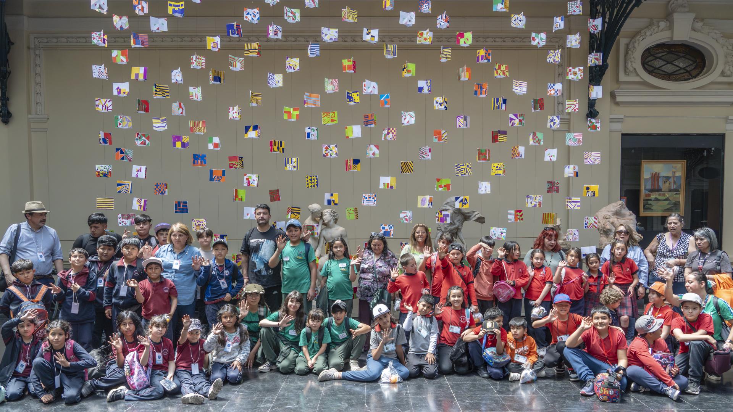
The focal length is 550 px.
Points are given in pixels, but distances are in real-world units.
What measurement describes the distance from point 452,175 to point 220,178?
3785mm

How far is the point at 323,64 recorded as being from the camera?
29.8 ft

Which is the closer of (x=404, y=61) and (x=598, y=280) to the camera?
(x=598, y=280)

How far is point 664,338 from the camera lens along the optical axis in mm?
5613

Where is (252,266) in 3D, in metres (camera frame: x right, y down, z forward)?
(-1.38, 0.73, 6.65)

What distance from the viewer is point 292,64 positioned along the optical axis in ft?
23.6

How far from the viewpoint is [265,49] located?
9.05m

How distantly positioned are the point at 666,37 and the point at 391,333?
23.2ft

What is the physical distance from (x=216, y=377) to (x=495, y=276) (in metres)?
3.35

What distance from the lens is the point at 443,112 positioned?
9211mm

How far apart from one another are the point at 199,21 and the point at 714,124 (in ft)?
28.8

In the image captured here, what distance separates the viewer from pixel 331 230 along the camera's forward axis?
25.2 ft

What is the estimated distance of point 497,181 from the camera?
9289 millimetres

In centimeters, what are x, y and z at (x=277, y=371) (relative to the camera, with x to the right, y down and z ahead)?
(-97, 181, 598)

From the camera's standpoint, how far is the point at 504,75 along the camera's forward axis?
7.72 metres

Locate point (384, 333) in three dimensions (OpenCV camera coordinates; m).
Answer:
(0.19, 1.34, 5.72)

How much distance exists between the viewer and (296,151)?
913 centimetres

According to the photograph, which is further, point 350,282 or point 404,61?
point 404,61

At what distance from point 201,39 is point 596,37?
6419mm

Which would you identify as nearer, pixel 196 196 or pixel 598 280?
pixel 598 280

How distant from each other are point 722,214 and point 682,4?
3.58 metres
